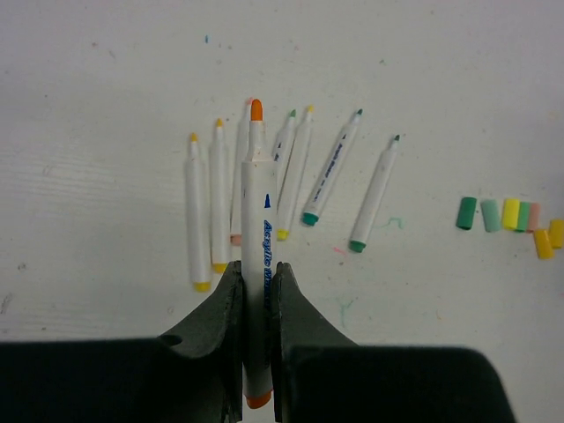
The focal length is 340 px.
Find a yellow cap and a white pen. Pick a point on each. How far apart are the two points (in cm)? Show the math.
Yellow cap: pixel (545, 251), depth ≈ 35.5 cm
White pen: pixel (320, 194), depth ≈ 27.1 cm
Offset across the image ≈ 25.0 cm
Depth offset = 35.5 - 27.1 = 8.4 cm
Straight-line distance = √(offset across the image² + depth offset²) = √(25.0² + 8.4²) = 26.4 cm
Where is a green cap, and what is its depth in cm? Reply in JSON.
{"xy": [310, 219], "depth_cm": 26.7}
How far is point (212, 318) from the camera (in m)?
0.087
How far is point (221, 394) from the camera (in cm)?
6.7
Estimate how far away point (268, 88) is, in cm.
27.5
